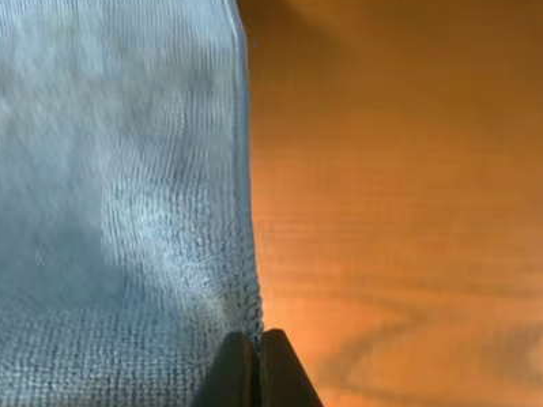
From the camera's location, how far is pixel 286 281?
0.223 meters

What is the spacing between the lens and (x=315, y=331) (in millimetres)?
229

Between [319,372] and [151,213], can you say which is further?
[319,372]

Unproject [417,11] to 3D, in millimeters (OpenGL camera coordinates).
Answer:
(64, 85, -199)

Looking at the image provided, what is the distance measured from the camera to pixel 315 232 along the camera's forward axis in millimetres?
218

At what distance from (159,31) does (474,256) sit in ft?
0.596

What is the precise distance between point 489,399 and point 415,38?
19.3 centimetres

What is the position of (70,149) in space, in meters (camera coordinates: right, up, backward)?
(-0.079, 0.021, -0.169)

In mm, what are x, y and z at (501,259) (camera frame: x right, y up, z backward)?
(115, -28, -226)

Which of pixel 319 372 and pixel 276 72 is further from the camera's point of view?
pixel 319 372

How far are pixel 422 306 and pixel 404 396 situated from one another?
53mm

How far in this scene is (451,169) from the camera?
215 millimetres

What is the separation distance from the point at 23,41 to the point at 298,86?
0.119 m

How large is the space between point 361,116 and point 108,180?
0.117 meters

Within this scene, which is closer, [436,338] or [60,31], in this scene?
[60,31]

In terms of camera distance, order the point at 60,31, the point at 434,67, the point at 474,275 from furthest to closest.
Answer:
the point at 474,275, the point at 434,67, the point at 60,31

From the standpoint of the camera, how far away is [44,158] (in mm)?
168

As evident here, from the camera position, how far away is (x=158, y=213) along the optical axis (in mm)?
153

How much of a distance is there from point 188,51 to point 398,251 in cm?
13.6

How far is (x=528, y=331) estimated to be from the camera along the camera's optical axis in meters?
0.235

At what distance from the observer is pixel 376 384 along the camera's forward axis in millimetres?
238

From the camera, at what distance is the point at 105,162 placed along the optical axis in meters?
0.167

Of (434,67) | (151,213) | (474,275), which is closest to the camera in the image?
(151,213)
